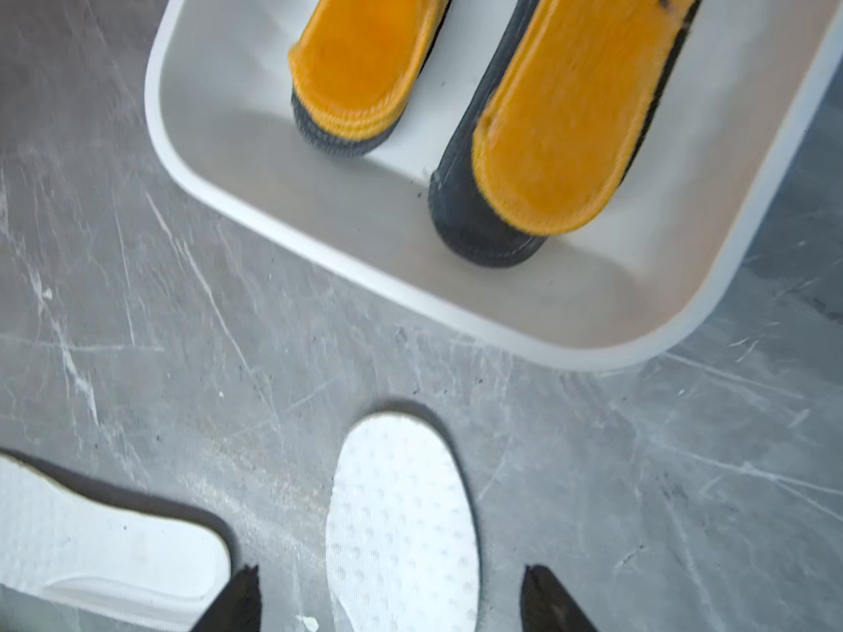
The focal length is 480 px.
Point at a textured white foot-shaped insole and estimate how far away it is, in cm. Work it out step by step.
Position in the image: (130, 566)
Opposite edges: (51, 600), (87, 498)
Span in the image = sqrt((87 - 51)^2 + (600 - 498)^2) = 108 px
True span ≈ 6.5 cm
Depth = focal length * true span / span in the image = 480 * 6.5 / 108 = 28.9 cm
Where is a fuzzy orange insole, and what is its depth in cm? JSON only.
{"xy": [360, 49], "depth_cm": 22.5}
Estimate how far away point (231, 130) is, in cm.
25.4
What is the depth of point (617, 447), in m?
0.238
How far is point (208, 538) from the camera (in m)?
0.273
